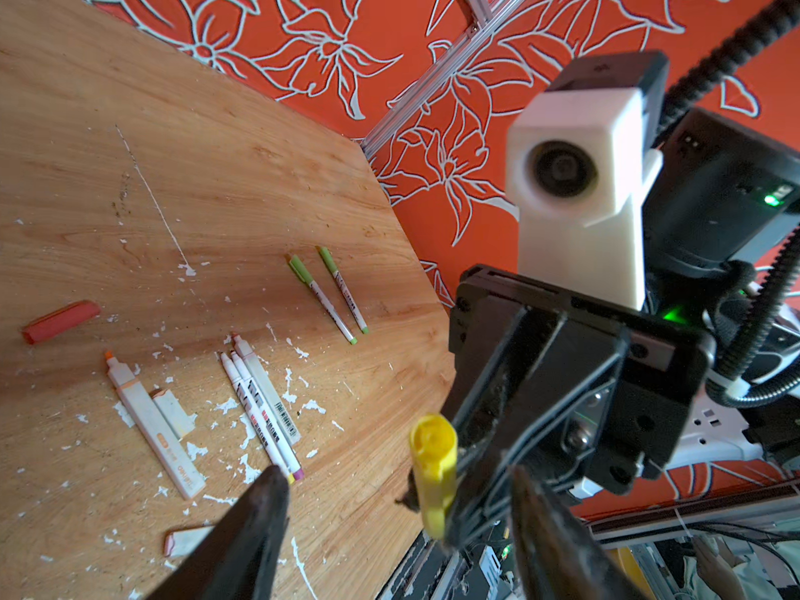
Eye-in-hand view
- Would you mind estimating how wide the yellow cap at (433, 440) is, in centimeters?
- 1 cm
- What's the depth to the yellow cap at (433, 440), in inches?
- 3 in
